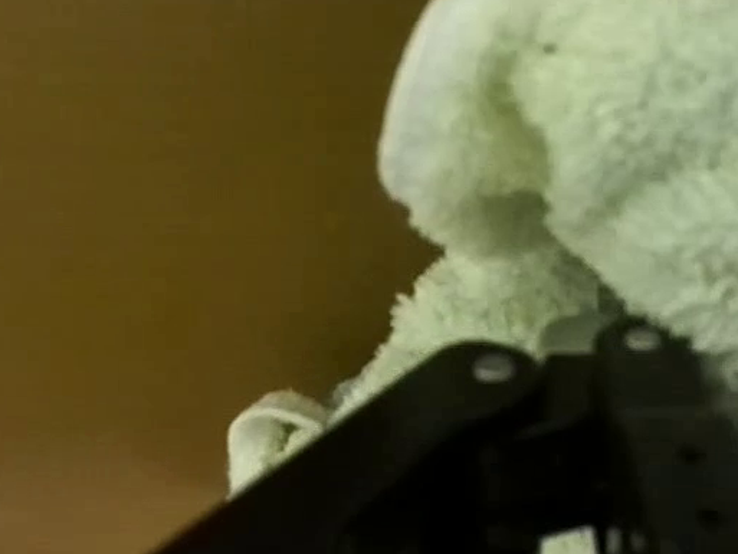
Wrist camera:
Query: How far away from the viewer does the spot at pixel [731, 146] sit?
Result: About 4.7 inches.
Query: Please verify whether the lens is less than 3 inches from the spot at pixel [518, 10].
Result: No.
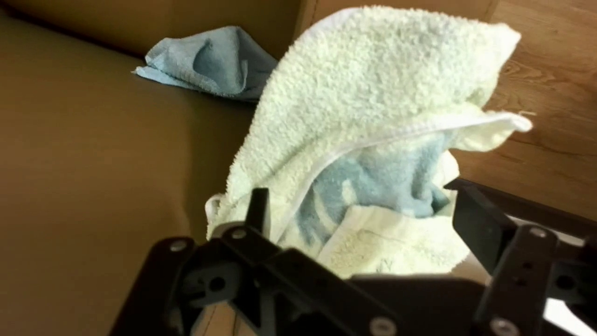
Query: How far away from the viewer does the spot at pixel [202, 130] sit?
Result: About 15.2 inches.
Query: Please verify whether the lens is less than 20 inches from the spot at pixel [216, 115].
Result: Yes.
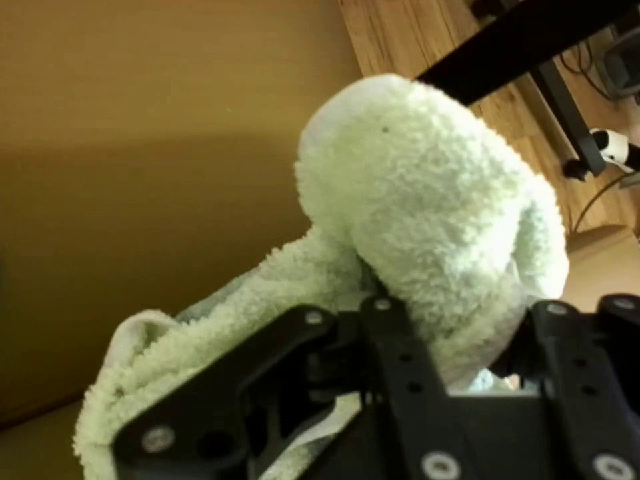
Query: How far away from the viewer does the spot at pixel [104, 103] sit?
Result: About 17.6 inches.
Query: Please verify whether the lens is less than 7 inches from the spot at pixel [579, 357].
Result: Yes.
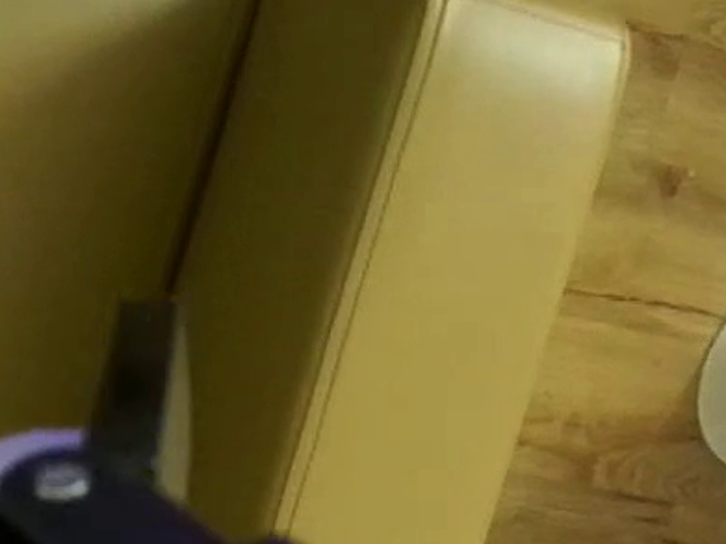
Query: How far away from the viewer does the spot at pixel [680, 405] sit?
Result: About 59.9 inches.
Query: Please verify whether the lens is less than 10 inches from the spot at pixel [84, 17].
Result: No.
